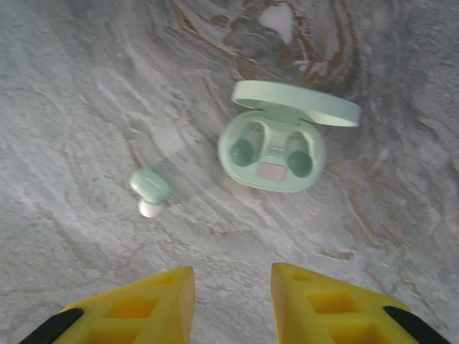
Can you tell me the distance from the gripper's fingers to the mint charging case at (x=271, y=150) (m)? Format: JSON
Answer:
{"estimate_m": 0.075}
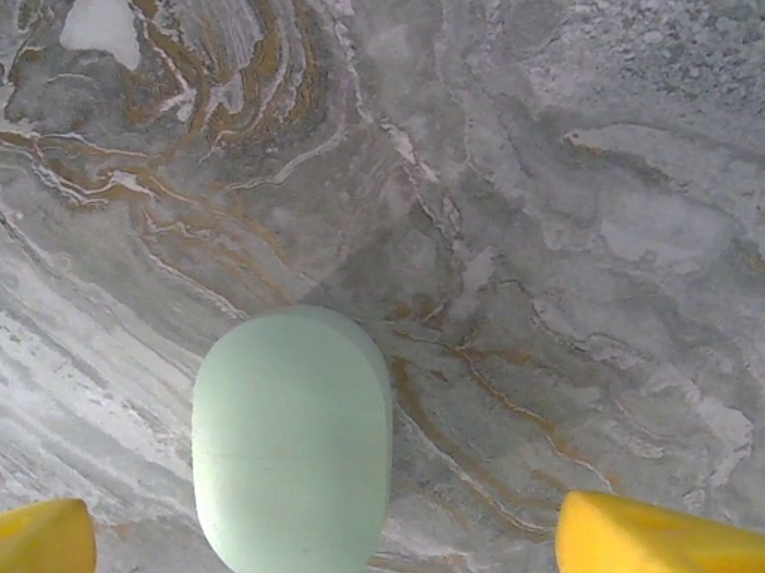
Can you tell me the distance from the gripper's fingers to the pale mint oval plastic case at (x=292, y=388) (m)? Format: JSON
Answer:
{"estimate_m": 0.026}
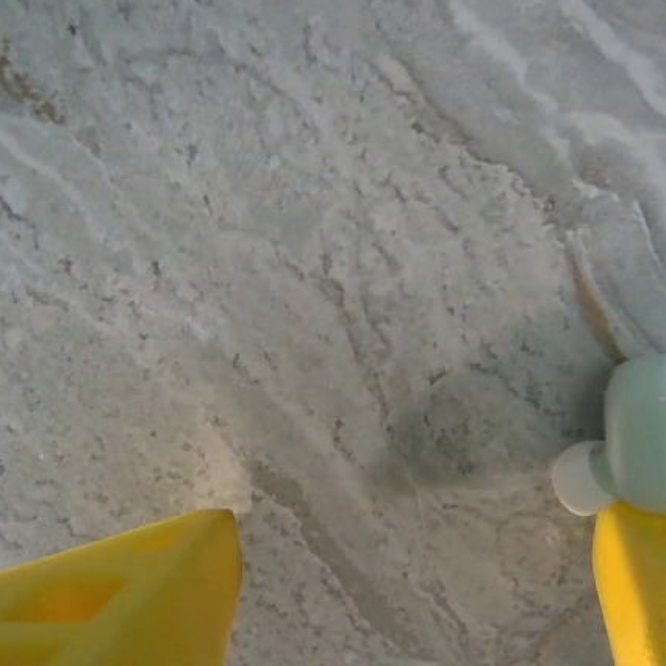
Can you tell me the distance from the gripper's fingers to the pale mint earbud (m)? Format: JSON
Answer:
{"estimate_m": 0.037}
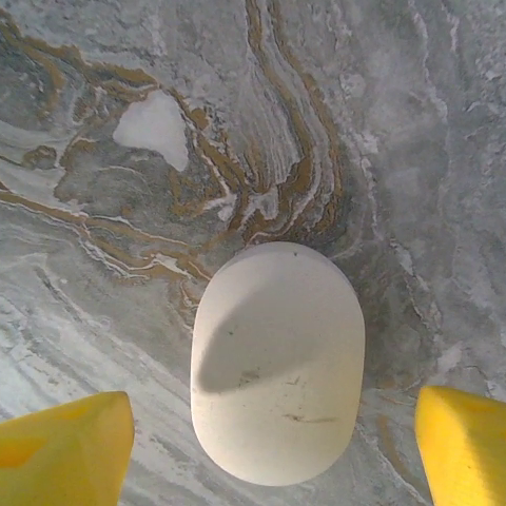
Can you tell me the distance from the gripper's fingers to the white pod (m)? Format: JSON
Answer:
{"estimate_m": 0.015}
